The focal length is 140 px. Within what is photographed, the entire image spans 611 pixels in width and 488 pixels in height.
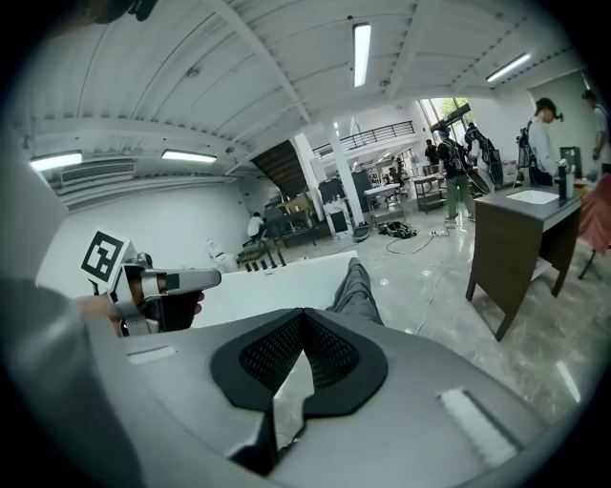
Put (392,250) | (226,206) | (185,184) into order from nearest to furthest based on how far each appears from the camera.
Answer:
(392,250) → (185,184) → (226,206)

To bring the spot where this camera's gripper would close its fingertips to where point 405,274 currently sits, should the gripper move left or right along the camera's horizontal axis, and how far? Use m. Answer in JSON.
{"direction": "right", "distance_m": 1.018}

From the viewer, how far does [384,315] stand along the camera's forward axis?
0.964 m

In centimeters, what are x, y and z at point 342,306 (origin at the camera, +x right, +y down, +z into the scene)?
(15.0, 28.4, 56.4)

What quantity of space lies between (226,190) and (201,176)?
1.139 m

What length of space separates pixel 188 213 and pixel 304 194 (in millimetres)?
2930

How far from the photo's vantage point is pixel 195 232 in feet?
10.061

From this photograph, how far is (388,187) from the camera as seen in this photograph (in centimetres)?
258.5

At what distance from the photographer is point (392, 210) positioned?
2766mm

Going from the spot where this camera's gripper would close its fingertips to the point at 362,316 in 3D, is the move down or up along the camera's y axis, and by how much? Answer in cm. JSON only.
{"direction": "down", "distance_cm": 22.1}

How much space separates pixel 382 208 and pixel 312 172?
6.966 feet

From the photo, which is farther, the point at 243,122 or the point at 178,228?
the point at 178,228

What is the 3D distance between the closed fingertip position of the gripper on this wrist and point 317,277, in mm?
964

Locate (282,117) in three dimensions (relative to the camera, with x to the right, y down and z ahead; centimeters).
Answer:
(-50.2, -250.7, 245.0)

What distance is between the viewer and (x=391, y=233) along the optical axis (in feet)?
7.244

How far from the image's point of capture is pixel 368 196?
2977 millimetres

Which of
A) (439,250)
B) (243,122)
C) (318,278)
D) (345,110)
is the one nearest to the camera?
(318,278)

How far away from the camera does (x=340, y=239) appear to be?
2925 mm

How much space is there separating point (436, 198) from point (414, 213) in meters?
0.627

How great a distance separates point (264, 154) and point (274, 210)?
1615mm

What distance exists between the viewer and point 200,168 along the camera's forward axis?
9.857ft

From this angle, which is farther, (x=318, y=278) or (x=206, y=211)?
(x=206, y=211)

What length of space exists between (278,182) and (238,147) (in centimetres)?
192.5

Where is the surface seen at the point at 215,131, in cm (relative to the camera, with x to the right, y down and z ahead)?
(-165.0, -195.7, 199.7)

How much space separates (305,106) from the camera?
2254mm

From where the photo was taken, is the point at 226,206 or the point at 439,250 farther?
the point at 226,206

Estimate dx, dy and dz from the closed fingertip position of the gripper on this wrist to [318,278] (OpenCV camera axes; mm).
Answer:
(94, 241, 931)
